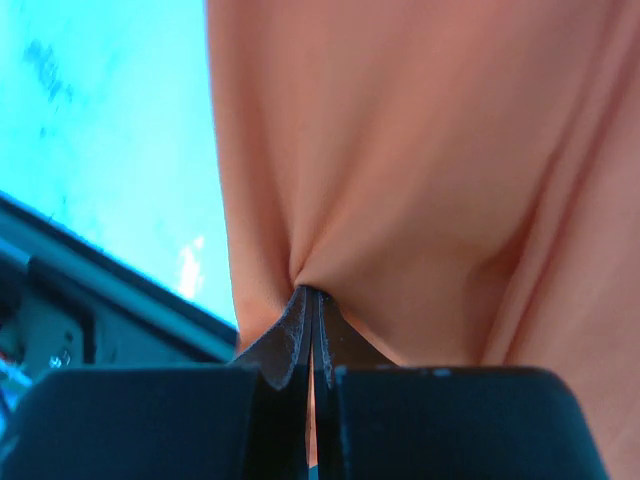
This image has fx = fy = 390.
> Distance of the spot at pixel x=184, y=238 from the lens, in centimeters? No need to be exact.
Depth: 17 cm.
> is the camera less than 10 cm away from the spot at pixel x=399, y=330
no
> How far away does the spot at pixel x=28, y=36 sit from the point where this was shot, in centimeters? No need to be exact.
Approximately 16 cm.
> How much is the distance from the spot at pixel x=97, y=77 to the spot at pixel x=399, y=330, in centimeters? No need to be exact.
Straight line: 15 cm.
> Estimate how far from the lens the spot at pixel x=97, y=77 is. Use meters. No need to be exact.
About 0.16 m.
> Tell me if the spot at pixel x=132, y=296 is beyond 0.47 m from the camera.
no
